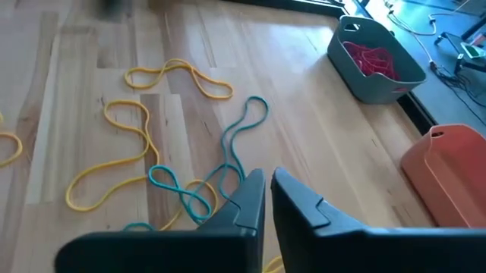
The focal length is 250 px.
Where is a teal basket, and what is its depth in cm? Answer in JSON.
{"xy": [375, 89], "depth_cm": 35.9}
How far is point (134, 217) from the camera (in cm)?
20.4
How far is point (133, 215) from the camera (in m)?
0.20
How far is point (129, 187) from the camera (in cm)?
21.6
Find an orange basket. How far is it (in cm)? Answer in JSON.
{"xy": [444, 160], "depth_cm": 35.1}
